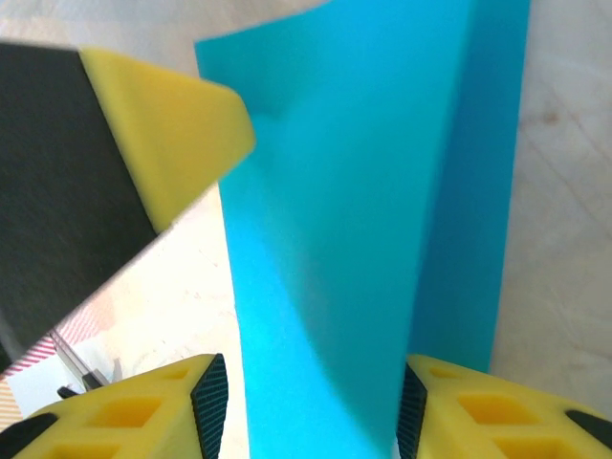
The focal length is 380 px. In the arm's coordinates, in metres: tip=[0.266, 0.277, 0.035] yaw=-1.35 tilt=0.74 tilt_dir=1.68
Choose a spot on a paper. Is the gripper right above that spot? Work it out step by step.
Paper: pixel (354, 191)
Where the gripper would land: (354, 334)
Offset right in the picture ≈ -0.002 m
Offset up in the picture ≈ 0.041 m
Picture right, in the arm's axes = (cos(yaw), sin(yaw)) = (cos(-1.35), sin(-1.35)) = (0.219, -0.976)
Picture up, in the arm's axes = (-sin(yaw), cos(yaw)) = (0.976, 0.219)
Move = offset right × picture right + offset up × picture up = -0.002 × (0.219, -0.976) + 0.041 × (0.976, 0.219) = (0.040, 0.011) m
Goal = tip + move = (0.266, 0.277) + (0.040, 0.011) = (0.306, 0.288) m
Distance to move = √(0.040² + 0.011²) = 0.041 m
Lined up (within 0.02 m)? 0.041 ≥ 0.02, so no
